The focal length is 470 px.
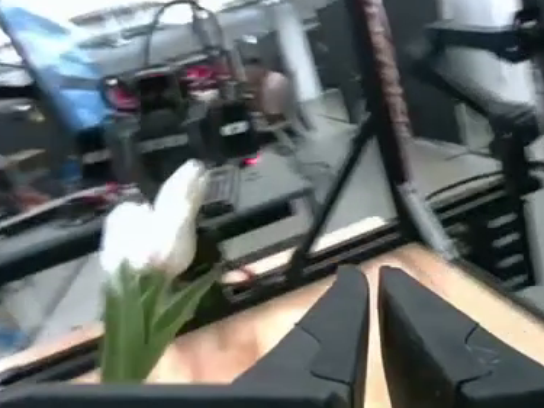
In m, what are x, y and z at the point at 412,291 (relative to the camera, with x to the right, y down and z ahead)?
(0.027, 0.017, 0.088)

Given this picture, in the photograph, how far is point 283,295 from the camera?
29.97 inches

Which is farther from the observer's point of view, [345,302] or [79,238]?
[79,238]

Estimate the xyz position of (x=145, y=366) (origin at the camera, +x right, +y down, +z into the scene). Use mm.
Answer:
(-73, 96, 288)

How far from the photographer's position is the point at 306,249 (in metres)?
0.770

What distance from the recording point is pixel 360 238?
0.820m

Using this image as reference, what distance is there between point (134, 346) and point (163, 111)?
290mm

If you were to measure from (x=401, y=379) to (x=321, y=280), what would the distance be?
0.703m

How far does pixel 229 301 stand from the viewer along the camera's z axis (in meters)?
0.765

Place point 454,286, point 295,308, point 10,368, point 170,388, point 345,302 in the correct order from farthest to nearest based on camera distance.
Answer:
1. point 10,368
2. point 295,308
3. point 454,286
4. point 345,302
5. point 170,388

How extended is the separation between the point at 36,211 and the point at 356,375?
1263 millimetres

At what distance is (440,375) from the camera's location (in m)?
0.060

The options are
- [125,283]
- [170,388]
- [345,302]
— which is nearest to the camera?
[170,388]

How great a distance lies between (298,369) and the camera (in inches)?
2.42

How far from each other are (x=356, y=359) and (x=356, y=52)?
70.1cm

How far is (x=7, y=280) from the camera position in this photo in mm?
1051

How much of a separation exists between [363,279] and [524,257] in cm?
87.3

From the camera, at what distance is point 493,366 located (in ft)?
0.191

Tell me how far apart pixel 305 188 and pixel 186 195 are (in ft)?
2.609

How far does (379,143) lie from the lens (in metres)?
0.749

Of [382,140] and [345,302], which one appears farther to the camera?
[382,140]

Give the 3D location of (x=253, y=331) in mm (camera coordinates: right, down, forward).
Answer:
(-25, 183, 683)

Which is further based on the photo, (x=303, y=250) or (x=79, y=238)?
(x=79, y=238)
